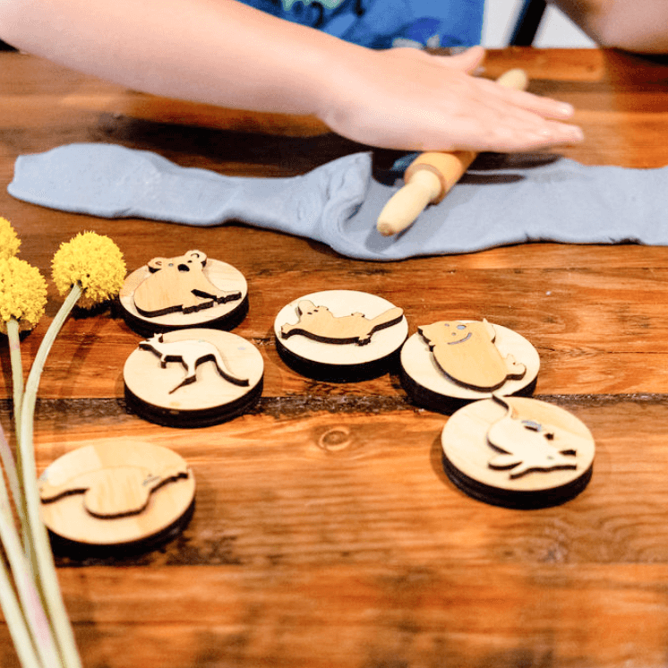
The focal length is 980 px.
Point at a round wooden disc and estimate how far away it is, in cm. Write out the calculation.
Pixel: (113, 475)
Edge pixels: (42, 501), (193, 483)
Apparent size = √((193 - 42)² + (501 - 483)²) = 152 px
Real size ≈ 6.6 cm
Distance from the camera = focal length × real size / apparent size = 980 × 6.6 / 152 = 42.6 cm
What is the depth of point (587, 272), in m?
0.588
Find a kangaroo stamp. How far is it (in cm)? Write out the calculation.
Pixel: (193, 377)
Edge pixels: (124, 382), (263, 371)
Apparent size = √((263 - 124)² + (382 - 371)²) = 139 px
Real size ≈ 6.8 cm
Distance from the camera = focal length × real size / apparent size = 980 × 6.8 / 139 = 47.9 cm
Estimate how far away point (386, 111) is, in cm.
65.2
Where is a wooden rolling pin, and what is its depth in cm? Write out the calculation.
Pixel: (433, 175)
Edge pixels: (381, 232), (524, 72)
Apparent size = √((524 - 381)² + (232 - 72)²) = 215 px
Real size ≈ 13.7 cm
Distance from the camera = focal length × real size / apparent size = 980 × 13.7 / 215 = 62.4 cm
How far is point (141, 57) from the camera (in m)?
0.672
